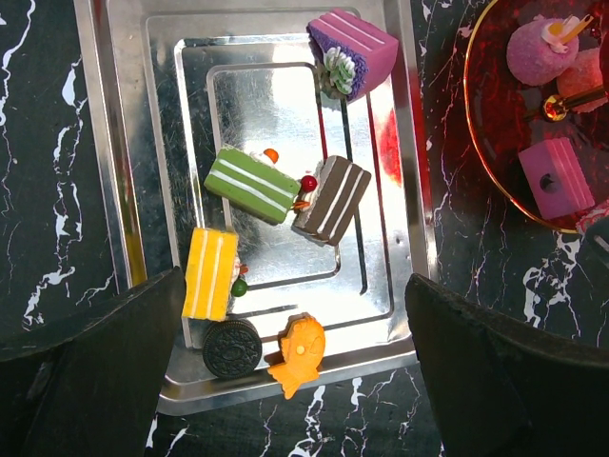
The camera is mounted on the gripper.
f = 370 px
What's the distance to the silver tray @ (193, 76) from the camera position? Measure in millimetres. 286 mm
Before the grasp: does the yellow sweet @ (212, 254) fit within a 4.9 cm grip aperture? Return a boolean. true
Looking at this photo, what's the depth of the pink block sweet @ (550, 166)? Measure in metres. 0.311 m
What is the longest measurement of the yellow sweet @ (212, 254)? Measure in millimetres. 63 mm
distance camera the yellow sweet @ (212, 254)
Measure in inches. 10.3 in
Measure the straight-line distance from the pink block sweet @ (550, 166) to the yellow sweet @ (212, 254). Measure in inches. 11.3 in
